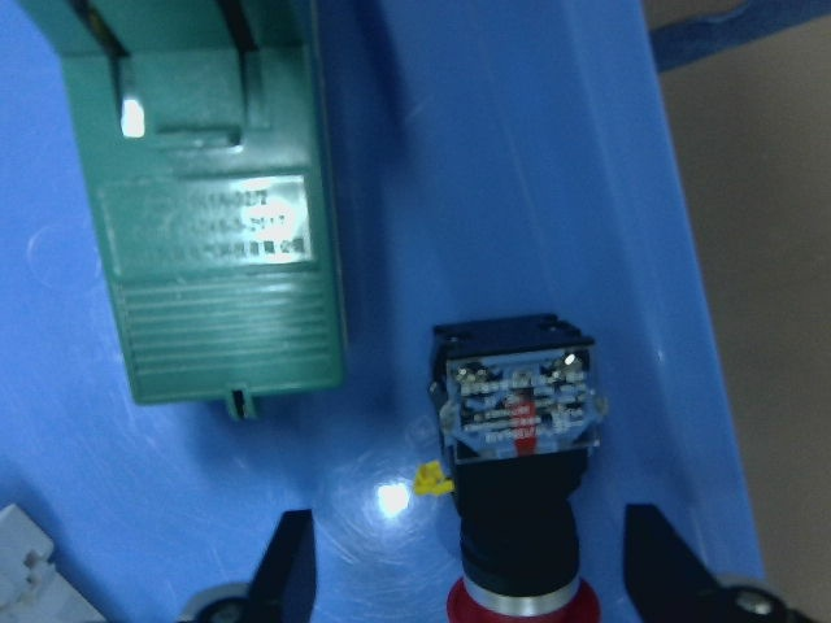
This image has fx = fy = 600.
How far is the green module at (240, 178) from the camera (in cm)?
10.9
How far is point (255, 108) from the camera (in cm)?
10.8
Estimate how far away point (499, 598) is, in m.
0.145
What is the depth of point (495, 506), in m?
0.140
